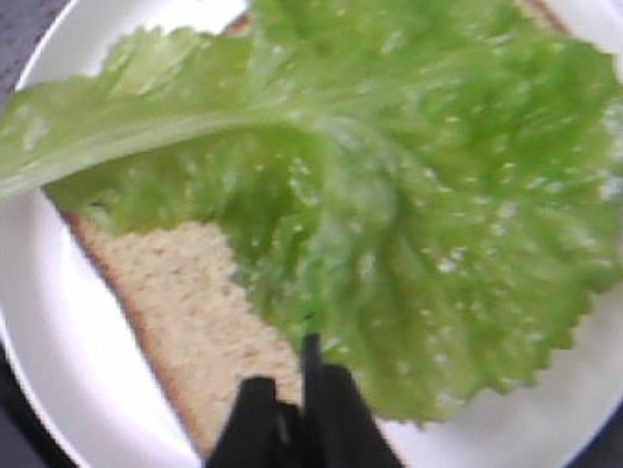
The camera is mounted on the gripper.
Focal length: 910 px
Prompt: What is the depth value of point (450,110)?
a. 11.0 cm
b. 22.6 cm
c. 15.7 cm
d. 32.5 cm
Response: b.

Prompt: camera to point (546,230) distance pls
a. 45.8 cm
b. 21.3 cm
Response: b.

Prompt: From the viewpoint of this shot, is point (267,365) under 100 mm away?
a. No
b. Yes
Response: a.

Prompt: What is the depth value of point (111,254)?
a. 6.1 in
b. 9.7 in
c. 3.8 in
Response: b.

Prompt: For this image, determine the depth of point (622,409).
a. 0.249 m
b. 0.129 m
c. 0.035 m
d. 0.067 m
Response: a.

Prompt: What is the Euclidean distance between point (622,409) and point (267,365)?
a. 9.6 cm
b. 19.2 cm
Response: a.

